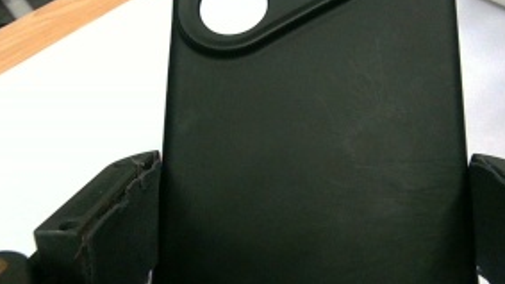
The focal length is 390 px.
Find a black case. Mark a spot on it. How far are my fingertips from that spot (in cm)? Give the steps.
Where the fingertips would meet: pixel (312, 185), depth ~ 11.2 cm
Black case: pixel (314, 274), depth ~ 7.8 cm
Ahead = object depth - fingertip depth = 7.8 - 11.2 = -3.4 cm
Right of the fingertips ~ -0.3 cm
Down from the fingertips ~ 1.6 cm
Straight-line distance = sqrt(ahead**2 + right**2 + down**2) = sqrt((-3.4)**2 + (-0.3)**2 + 1.6**2) = 3.8 cm
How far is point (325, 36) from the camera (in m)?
0.09
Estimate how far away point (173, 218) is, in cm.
8.3
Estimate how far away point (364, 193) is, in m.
0.08
